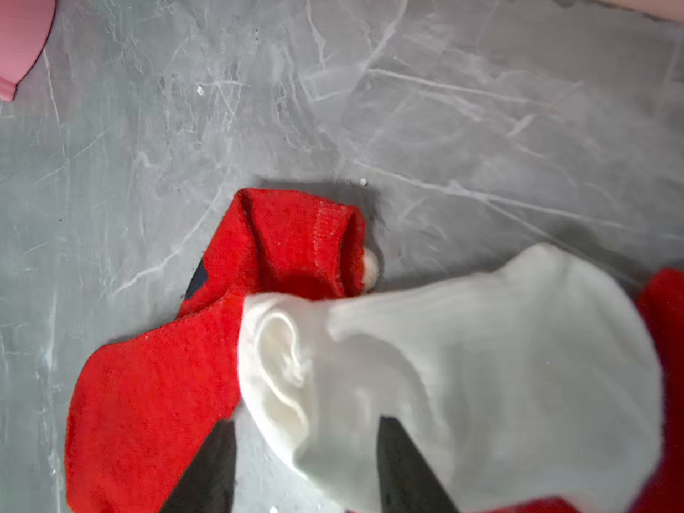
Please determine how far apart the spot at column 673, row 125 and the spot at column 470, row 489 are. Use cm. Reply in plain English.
Looks like 12.2 cm.
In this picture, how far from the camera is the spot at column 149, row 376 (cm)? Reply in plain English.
16.5 cm, roughly.
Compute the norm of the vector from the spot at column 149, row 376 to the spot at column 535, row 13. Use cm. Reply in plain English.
Roughly 21.3 cm.
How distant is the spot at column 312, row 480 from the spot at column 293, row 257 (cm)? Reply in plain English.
That's roughly 7.2 cm.
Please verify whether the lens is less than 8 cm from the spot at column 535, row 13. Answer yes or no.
No
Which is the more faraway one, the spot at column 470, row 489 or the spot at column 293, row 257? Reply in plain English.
It's the spot at column 293, row 257.
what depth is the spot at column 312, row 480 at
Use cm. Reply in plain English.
11.4 cm from the camera.
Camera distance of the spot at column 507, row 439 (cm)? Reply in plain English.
I'd say 11.4 cm.
